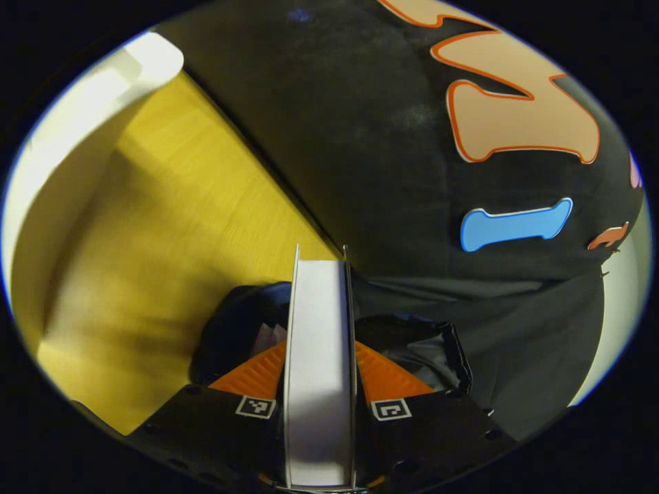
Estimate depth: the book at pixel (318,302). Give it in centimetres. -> 12.7 centimetres
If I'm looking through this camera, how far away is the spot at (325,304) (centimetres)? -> 12.6 centimetres
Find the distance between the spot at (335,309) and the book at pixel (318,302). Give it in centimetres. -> 1.1 centimetres
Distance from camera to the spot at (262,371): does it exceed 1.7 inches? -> Yes
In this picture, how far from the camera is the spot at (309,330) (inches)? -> 4.4 inches
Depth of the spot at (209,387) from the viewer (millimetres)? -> 64 millimetres
